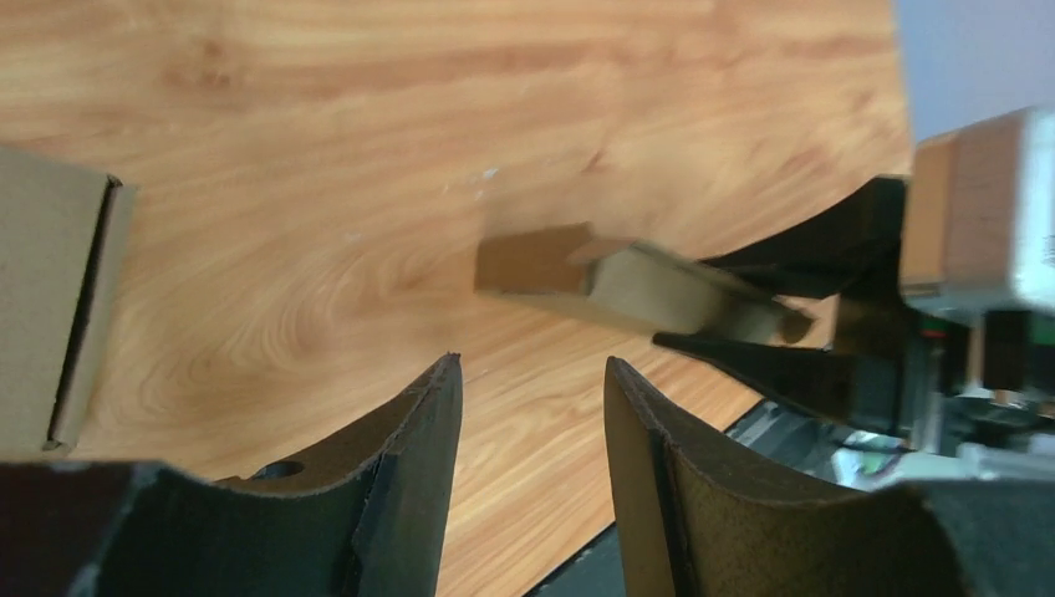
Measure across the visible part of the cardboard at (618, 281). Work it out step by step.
Physical size ≈ 16.7 cm
Edge pixels: (481, 244), (805, 331)
Size in the image = √((805 - 481)² + (331 - 244)²) = 335 px
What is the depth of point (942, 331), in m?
0.16
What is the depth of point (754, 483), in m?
0.07
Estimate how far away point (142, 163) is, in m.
0.19
